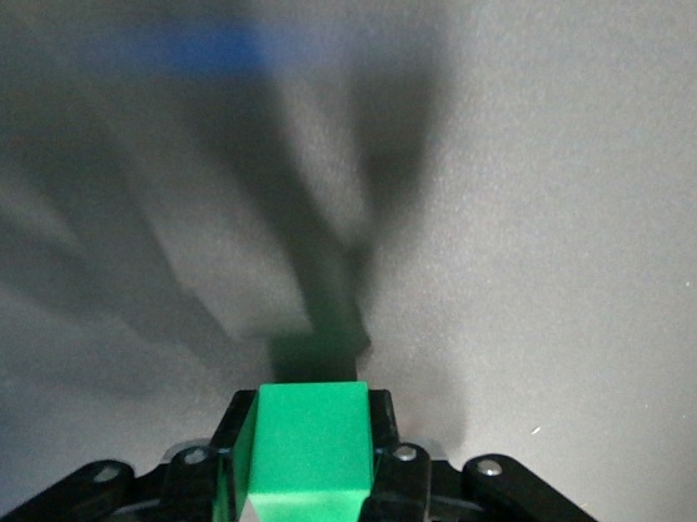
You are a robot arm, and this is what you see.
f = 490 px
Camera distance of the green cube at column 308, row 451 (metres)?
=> ~0.132 m
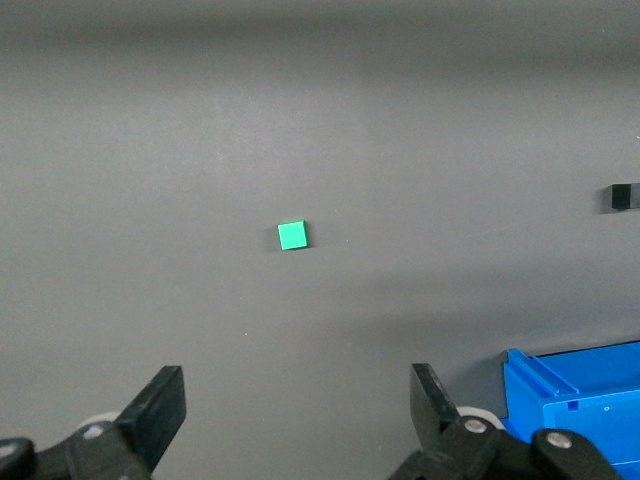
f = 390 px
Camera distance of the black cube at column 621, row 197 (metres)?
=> ~0.553 m
